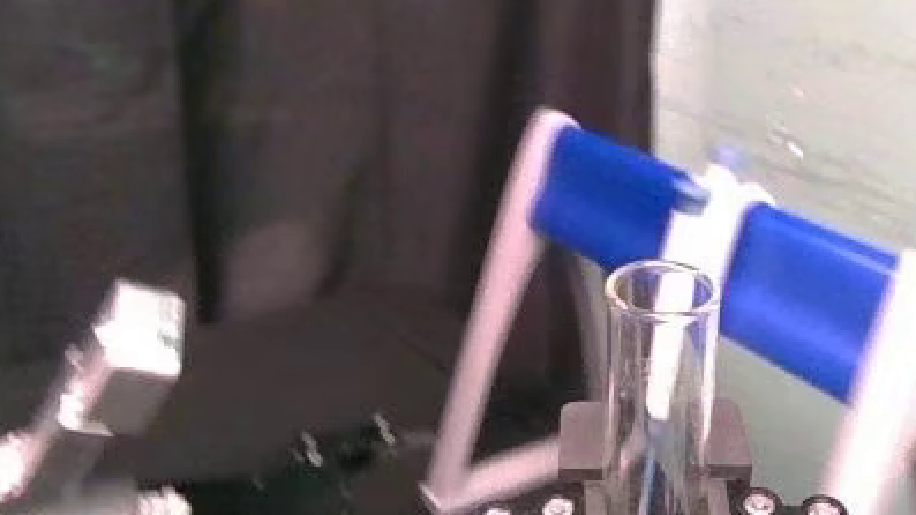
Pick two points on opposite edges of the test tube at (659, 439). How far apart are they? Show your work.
Actual size ~ 1.5 cm
Endpoints: (607, 439), (704, 439)
Size in the image = 704 - 607 = 97 px
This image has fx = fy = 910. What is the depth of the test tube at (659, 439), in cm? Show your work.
Depth = focal length * actual size / size in the image = 910 * 1.5 / 97 = 14.1 cm
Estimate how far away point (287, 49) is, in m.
0.821
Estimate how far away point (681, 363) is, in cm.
13.9
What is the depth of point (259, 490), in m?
0.442
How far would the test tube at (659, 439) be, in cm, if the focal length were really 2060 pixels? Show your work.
Depth = focal length * actual size / size in the image = 2060 * 1.5 / 97 = 31.9 cm
